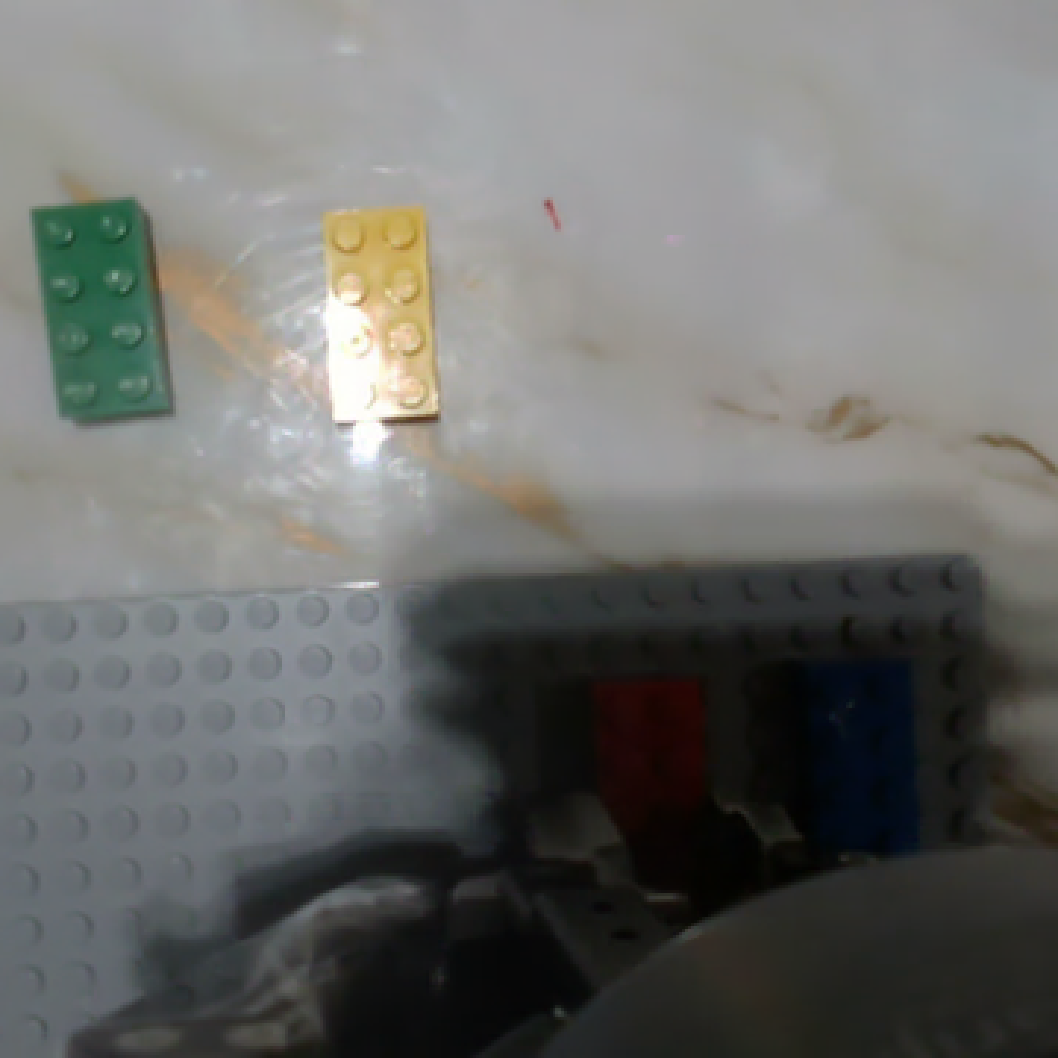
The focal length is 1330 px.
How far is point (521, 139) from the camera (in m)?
0.21
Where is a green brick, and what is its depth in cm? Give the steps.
Location: (92, 236)
Endpoints: (87, 204), (118, 416)
Size in pixels = √((118 − 87)² + (416 − 204)²) = 214 px
Real size ≈ 3.2 cm
Depth = focal length × real size ÷ size in pixels = 1330 × 3.2 ÷ 214 = 19.9 cm
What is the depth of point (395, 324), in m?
0.21
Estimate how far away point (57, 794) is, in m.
0.21
